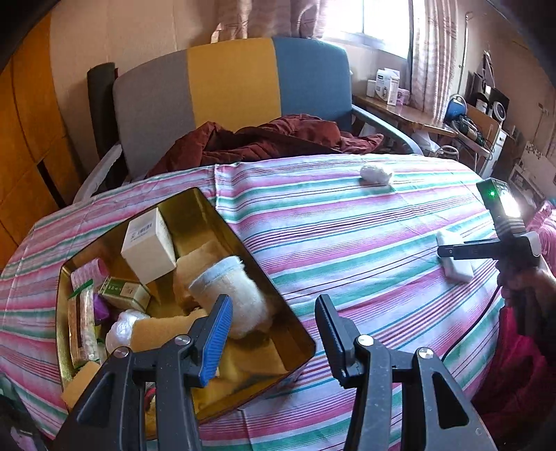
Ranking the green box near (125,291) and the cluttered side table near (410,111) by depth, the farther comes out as the cluttered side table.
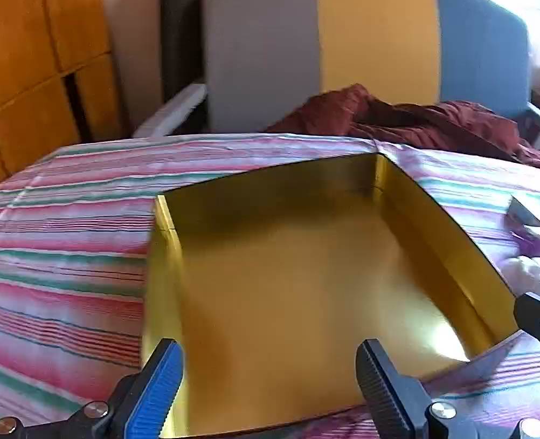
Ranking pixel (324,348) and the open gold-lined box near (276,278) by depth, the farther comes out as the open gold-lined box near (276,278).
